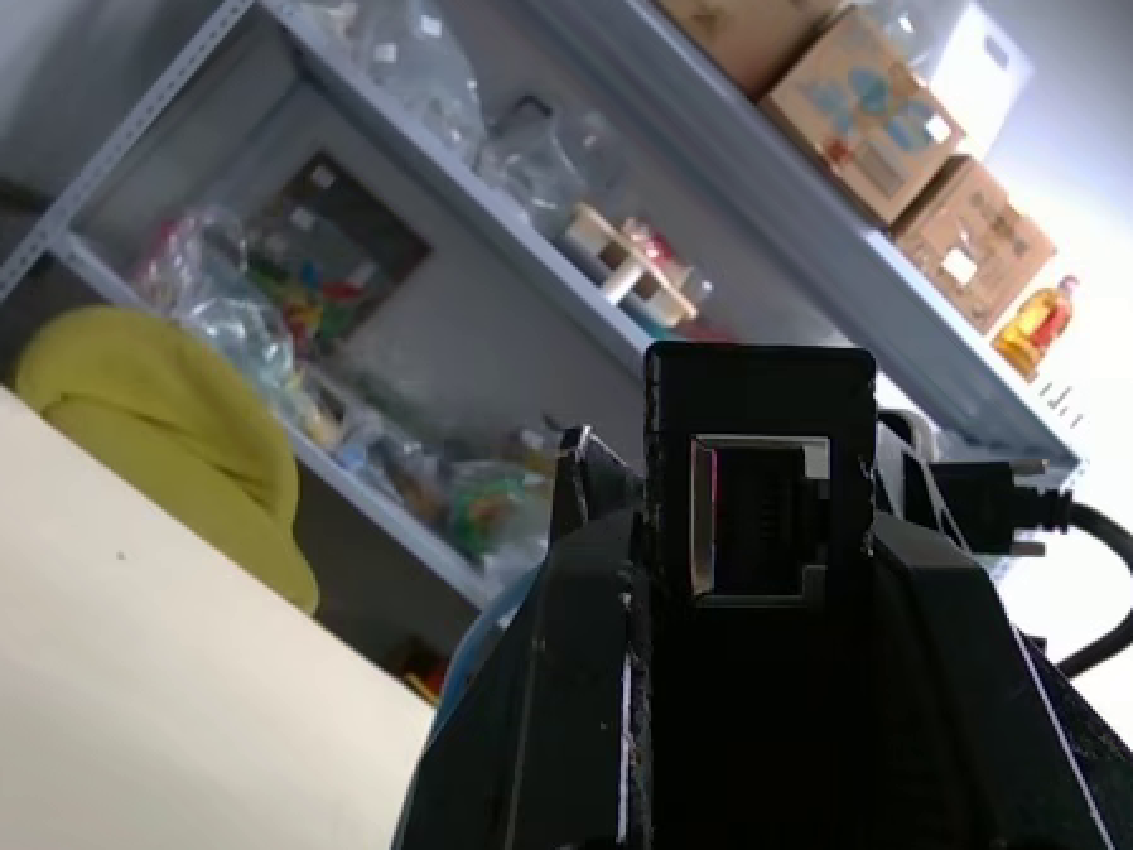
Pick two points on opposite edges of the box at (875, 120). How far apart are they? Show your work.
Physical size ~ 25.4 cm
Edge pixels: (807, 54), (931, 175)
Apparent size = sqrt((931 - 807)**2 + (175 - 54)**2) = 173 px
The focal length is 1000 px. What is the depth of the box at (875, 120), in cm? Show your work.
Depth = focal length * physical size / apparent size = 1000 * 25.4 / 173 = 146.8 cm
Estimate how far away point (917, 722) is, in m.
0.07
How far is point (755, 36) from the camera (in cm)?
141.7
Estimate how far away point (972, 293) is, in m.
1.53
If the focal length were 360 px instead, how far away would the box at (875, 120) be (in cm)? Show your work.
Depth = focal length * physical size / apparent size = 360 * 25.4 / 173 = 52.9 cm
